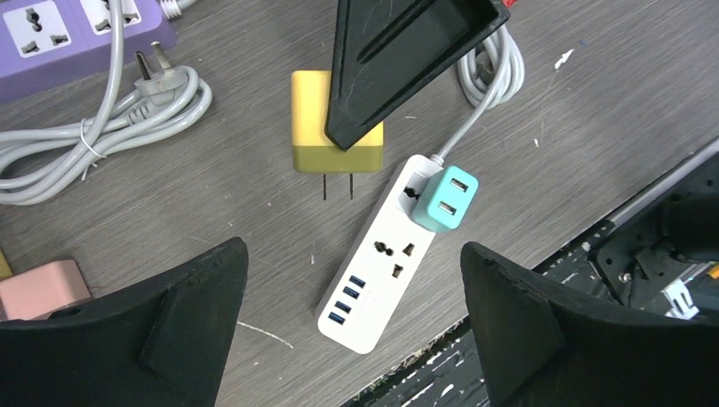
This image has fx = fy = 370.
- How far ahead of the fingertips is the teal USB plug at column 453, row 186, measured along the gripper's pointing direction, in cm?
- roughly 8.6 cm
- Am I, at my fingertips, closer than 20 cm to the white power strip at column 363, row 296? (yes/no)
- yes
- Left or right of the claw is the teal USB plug at column 453, row 186?
- right
